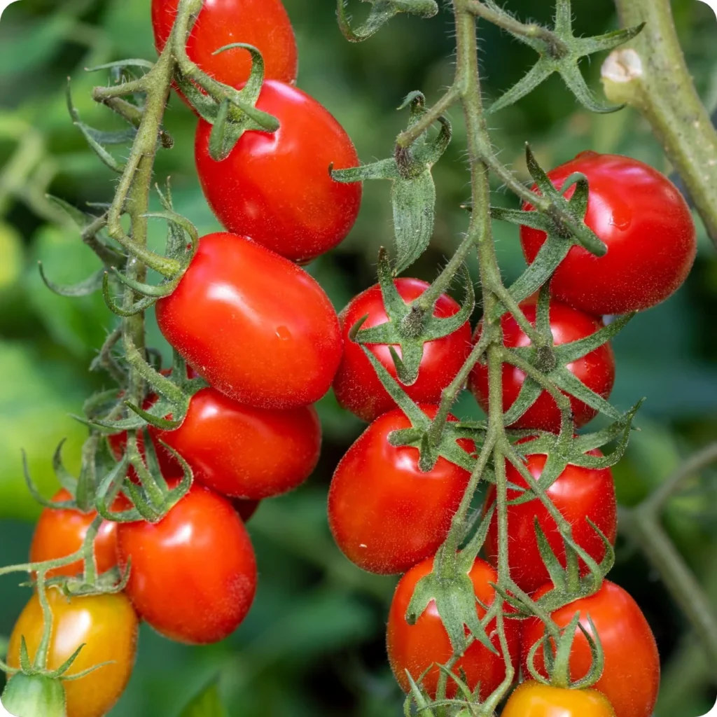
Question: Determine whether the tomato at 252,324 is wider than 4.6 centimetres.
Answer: No.

